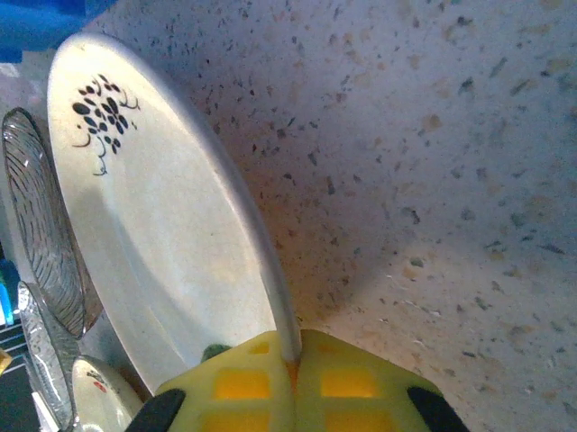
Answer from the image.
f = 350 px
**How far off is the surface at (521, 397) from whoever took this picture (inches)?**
2.7 inches

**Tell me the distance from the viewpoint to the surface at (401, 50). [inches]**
2.7 inches

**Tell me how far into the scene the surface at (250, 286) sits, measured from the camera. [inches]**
4.4 inches

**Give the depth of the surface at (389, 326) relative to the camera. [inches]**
3.4 inches

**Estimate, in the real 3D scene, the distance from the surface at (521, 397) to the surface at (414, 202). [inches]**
1.7 inches

